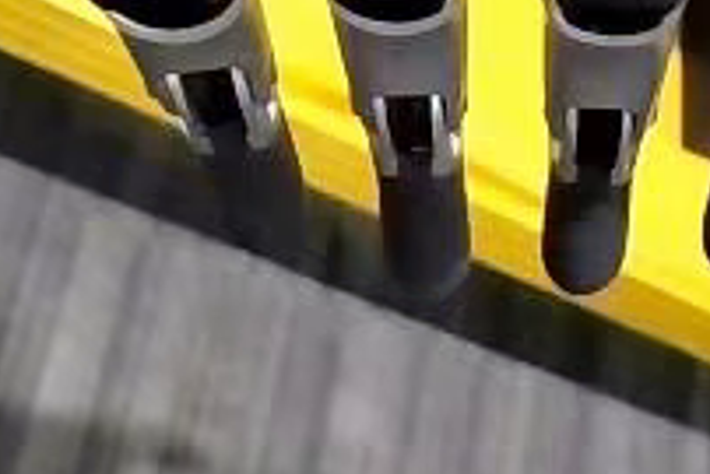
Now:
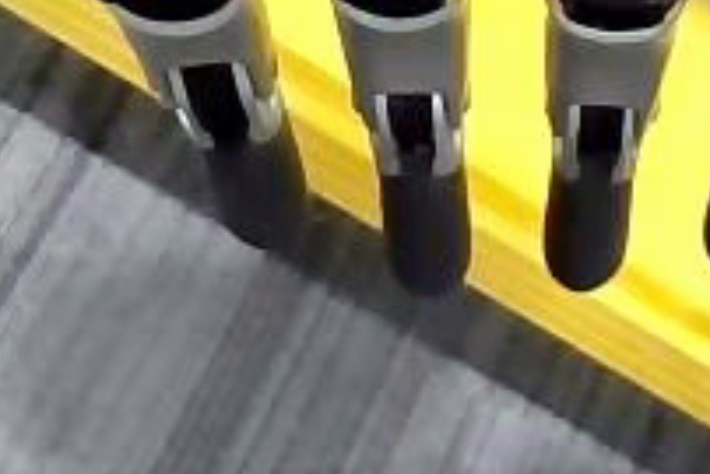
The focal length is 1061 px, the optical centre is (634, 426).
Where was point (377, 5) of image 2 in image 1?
on the gripper
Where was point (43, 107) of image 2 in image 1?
out of view
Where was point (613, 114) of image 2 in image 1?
on the gripper
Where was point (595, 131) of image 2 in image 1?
on the gripper
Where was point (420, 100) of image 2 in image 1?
on the gripper
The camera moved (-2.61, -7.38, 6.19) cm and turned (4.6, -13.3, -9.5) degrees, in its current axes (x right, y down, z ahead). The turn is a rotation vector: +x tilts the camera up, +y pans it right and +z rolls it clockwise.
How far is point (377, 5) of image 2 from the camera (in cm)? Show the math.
Match in image 1: it moves with the camera, so can't triangulate
Depth ~ 13.0 cm
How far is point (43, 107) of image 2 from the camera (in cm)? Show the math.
Match in image 1: out of view, so can't triangulate
Depth ~ 55.3 cm
